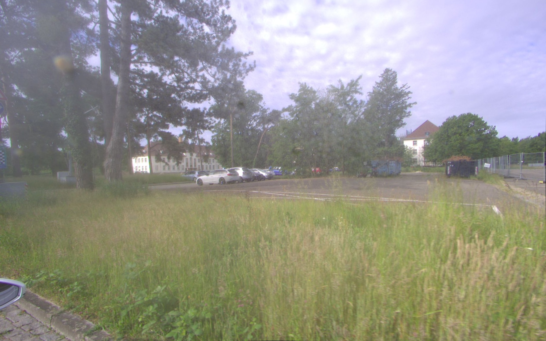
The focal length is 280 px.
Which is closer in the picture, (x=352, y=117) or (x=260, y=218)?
(x=260, y=218)

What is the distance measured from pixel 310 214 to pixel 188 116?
52.9ft

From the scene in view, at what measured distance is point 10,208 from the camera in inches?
315

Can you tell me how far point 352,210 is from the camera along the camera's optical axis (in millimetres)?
5740

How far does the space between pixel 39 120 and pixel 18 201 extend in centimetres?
3065

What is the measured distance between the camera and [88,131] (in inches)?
547

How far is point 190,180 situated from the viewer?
37.6 meters

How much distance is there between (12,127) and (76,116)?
23.6 meters

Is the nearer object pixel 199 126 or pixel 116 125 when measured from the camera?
pixel 116 125

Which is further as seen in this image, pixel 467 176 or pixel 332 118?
pixel 332 118

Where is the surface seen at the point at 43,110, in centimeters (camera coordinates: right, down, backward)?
(-2736, -751, -3321)

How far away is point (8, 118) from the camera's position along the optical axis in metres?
26.7

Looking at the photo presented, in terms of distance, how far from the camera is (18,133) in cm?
2649

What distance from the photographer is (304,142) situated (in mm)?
29458

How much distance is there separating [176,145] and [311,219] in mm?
38769

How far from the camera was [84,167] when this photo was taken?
44.4 feet

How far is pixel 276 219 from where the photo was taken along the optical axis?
559 cm

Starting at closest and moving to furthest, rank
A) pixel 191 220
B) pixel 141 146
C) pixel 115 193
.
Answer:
pixel 191 220, pixel 115 193, pixel 141 146

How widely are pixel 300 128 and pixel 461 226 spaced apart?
26.7 m

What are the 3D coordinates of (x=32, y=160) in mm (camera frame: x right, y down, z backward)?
(-31238, -1952, -36266)

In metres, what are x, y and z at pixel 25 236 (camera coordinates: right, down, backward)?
(-4.54, 1.07, -5.10)

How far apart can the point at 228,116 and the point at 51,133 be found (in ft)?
100

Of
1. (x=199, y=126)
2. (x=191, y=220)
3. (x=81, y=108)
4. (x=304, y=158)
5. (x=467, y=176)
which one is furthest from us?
(x=304, y=158)
